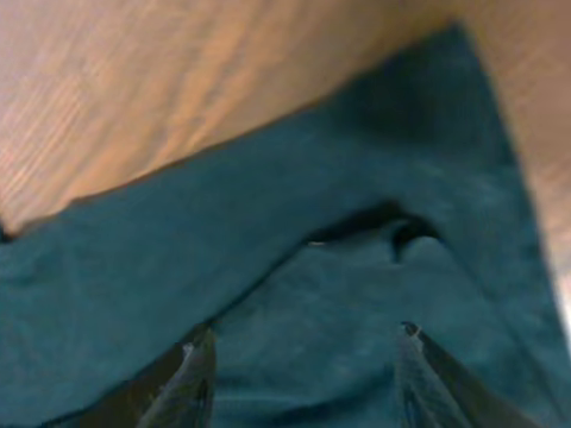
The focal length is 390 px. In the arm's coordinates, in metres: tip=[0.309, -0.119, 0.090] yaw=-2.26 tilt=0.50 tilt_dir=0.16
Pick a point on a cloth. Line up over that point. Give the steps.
Cloth: at (340, 226)
Going straight down, the gripper lands at: (384, 263)
Offset right in the image ≈ -0.023 m
Offset up in the image ≈ 0.017 m
Image right, in the arm's axes = (cos(yaw), sin(yaw)) = (cos(-2.26), sin(-2.26)) = (-0.636, -0.772)
Image up, in the arm's axes = (-sin(yaw), cos(yaw)) = (0.772, -0.636)
Move = offset right · image right + offset up · image up = -0.023 · (-0.636, -0.772) + 0.017 · (0.772, -0.636) = (0.028, 0.007) m
Goal = tip + move = (0.309, -0.119) + (0.028, 0.007) = (0.337, -0.112) m
Length of the move = √(0.028² + 0.007²) = 0.029 m
Already lined up (within 0.02 m)? 0.029 ≥ 0.02, so no
